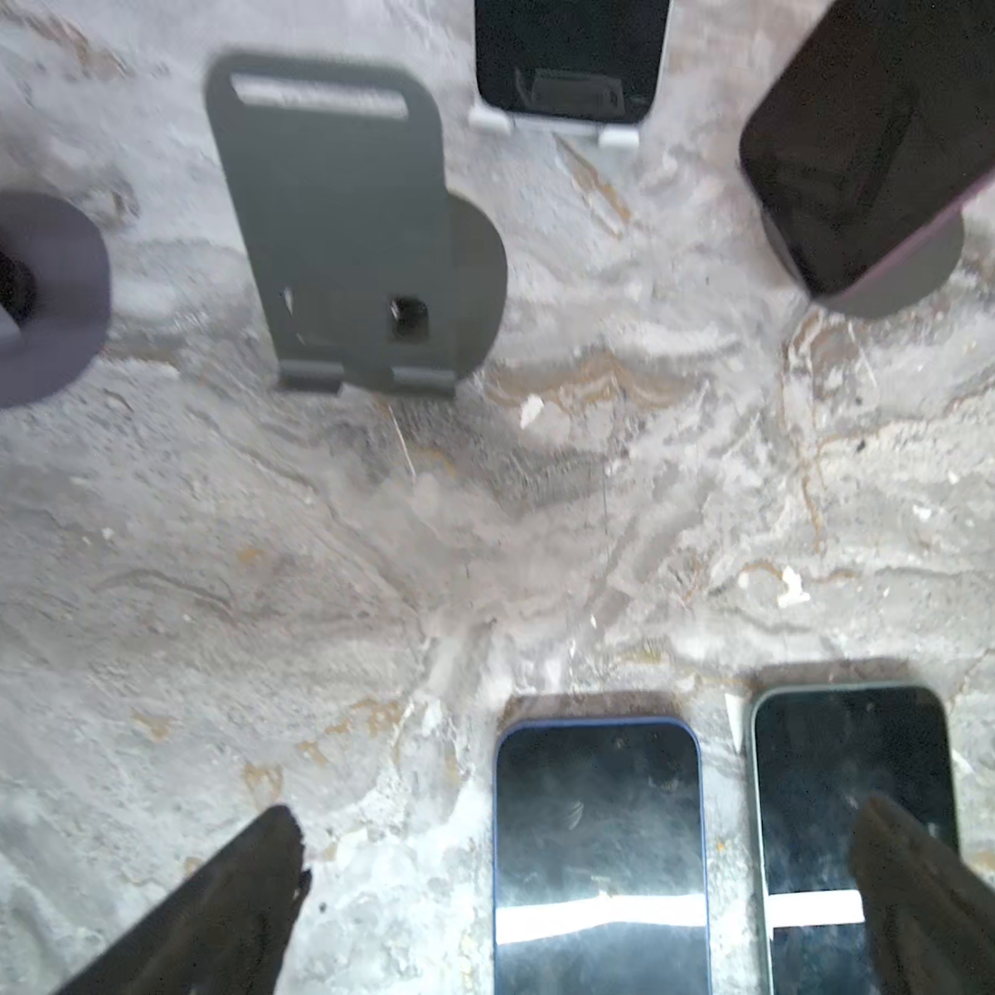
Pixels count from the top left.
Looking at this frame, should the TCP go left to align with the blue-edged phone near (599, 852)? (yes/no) No
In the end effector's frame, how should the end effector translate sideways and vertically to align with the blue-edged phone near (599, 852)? It's 1.1 cm right and 9.8 cm down.
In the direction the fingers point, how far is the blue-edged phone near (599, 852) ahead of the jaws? 6.3 cm along the approach axis.
